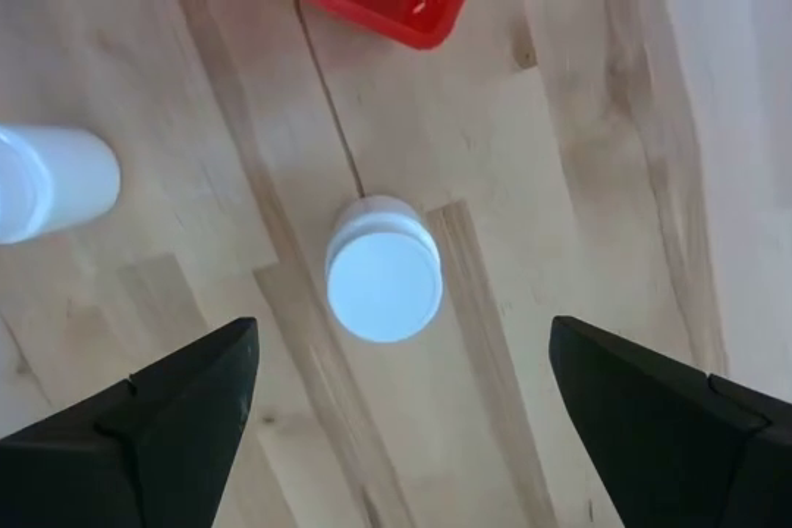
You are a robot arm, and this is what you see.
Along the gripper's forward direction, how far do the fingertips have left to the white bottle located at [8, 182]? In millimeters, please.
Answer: That'd be 45 millimeters.
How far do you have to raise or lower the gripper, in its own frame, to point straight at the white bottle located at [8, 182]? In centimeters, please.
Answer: It's 2.8 centimeters up in the gripper's frame.
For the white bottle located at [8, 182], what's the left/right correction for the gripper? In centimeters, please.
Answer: From here, 12.0 centimeters to the left.
